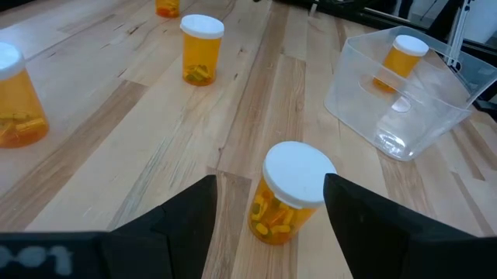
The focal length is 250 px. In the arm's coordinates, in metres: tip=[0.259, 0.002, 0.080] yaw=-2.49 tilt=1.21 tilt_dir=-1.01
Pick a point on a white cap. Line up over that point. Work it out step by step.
White cap: pixel (297, 165)
Spot straight below the gripper: (233, 270)
Error right in the image ≈ 0.025 m
Error up in the image ≈ 0.038 m
Image right, in the arm's axes = (cos(yaw), sin(yaw)) = (cos(-2.49), sin(-2.49)) = (-0.795, -0.606)
Image up, in the arm's axes = (-sin(yaw), cos(yaw)) = (0.606, -0.795)
Move = error right × image right + error up × image up = 0.025 × (-0.795, -0.606) + 0.038 × (0.606, -0.795) = (0.003, -0.045) m
New position = tip + move = (0.259, 0.002) + (0.003, -0.045) = (0.262, -0.043) m
Distance to move = √(0.003² + (-0.045)²) = 0.045 m
Lined up already (within 0.02 m)? 0.045 ≥ 0.02, so no
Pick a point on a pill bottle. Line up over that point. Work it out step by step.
Pill bottle: pixel (289, 198)
Spot straight below the gripper: (233, 270)
Error right in the image ≈ 0.019 m
Error up in the image ≈ 0.015 m
Image right, in the arm's axes = (cos(yaw), sin(yaw)) = (cos(-2.49), sin(-2.49)) = (-0.795, -0.606)
Image up, in the arm's axes = (-sin(yaw), cos(yaw)) = (0.606, -0.795)
Move = error right × image right + error up × image up = 0.019 × (-0.795, -0.606) + 0.015 × (0.606, -0.795) = (-0.006, -0.023) m
New position = tip + move = (0.259, 0.002) + (-0.006, -0.023) = (0.253, -0.021) m
Distance to move = √((-0.006)² + (-0.023)²) = 0.024 m
Lined up already (within 0.02 m)? 0.024 ≥ 0.02, so no
